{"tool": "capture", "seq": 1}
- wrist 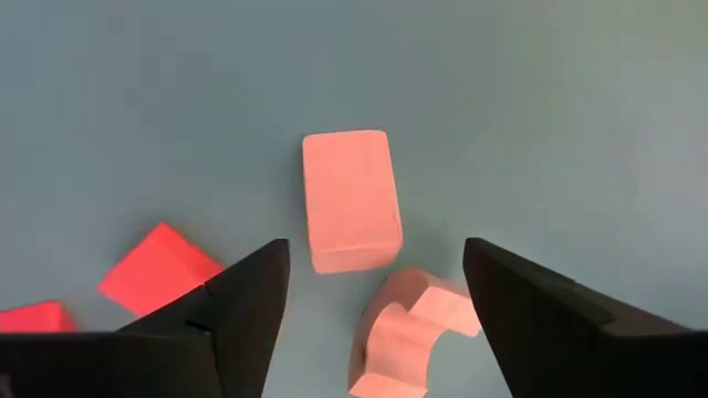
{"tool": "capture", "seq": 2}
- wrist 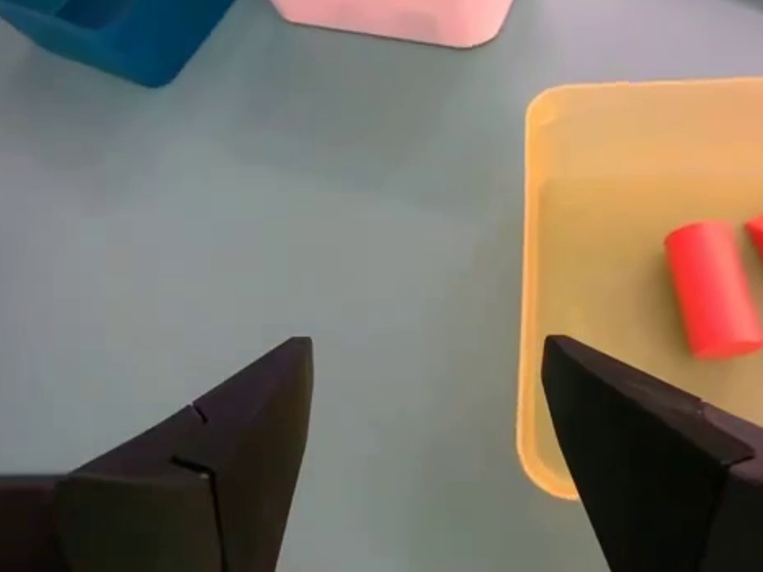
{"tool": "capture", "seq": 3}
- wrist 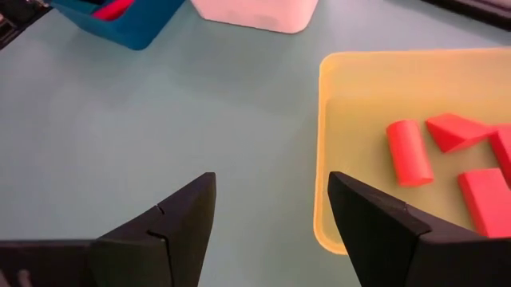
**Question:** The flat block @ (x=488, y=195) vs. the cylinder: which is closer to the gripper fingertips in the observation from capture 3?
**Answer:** the cylinder

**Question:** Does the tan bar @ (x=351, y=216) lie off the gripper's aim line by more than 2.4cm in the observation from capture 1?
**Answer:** no

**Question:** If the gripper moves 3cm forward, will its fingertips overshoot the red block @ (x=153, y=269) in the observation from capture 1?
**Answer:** yes

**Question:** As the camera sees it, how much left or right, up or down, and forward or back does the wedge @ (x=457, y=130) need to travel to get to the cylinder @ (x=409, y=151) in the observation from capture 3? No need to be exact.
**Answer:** left: 5cm / down: 2cm / forward: 0cm

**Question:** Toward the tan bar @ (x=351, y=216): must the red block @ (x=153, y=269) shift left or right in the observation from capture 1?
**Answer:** right

